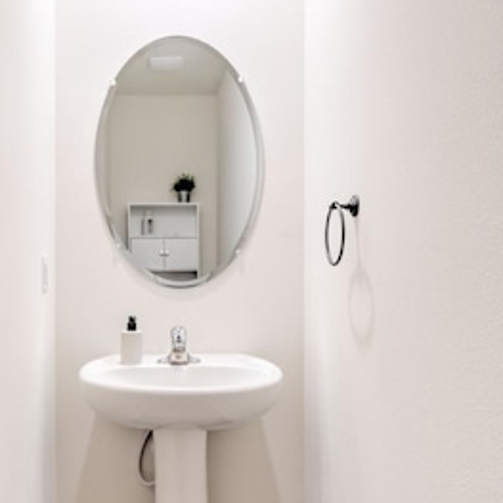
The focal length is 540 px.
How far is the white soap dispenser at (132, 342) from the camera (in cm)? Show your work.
Endpoints: (131, 314), (131, 365)
Actual size ≈ 16.2 cm
Size in the image = 365 - 314 = 51 px
Distance = focal length × actual size / size in the image = 540 × 16.2 / 51 = 171.5 cm
